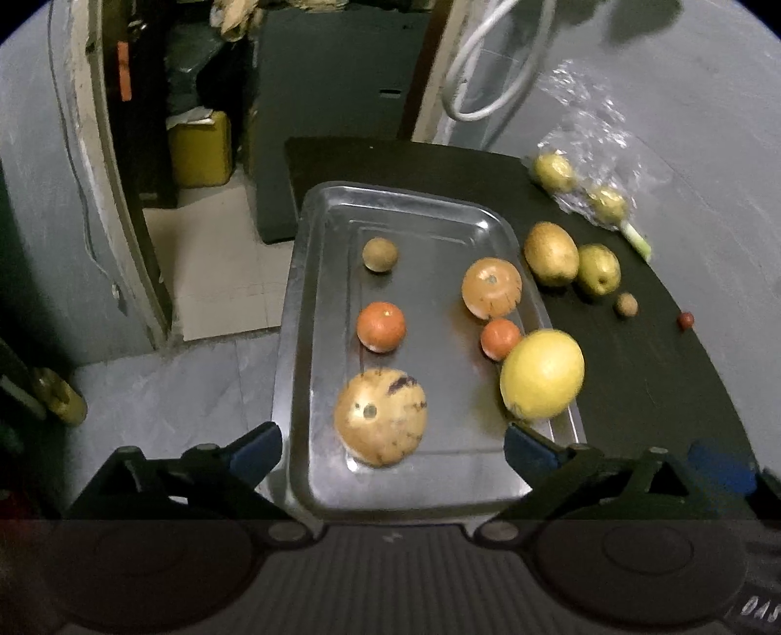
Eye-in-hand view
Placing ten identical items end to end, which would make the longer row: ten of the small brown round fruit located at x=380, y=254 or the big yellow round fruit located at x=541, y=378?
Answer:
The big yellow round fruit
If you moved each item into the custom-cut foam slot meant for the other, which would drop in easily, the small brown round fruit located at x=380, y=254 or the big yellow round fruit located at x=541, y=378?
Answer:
The small brown round fruit
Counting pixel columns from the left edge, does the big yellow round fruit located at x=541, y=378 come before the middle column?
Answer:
No
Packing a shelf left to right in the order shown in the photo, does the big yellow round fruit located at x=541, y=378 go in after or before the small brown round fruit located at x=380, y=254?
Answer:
After
